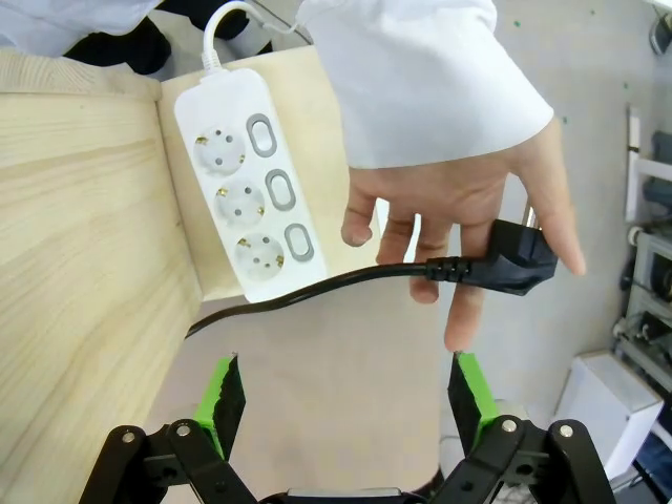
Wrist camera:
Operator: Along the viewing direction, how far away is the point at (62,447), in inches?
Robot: 4.3 inches
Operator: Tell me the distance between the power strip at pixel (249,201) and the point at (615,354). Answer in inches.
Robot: 81.3 inches
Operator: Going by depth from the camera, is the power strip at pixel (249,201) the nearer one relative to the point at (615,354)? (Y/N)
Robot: Y
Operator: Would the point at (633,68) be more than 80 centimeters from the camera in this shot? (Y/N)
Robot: Y
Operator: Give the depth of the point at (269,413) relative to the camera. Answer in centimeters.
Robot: 45.1 centimeters
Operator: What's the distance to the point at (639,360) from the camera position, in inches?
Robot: 54.0 inches
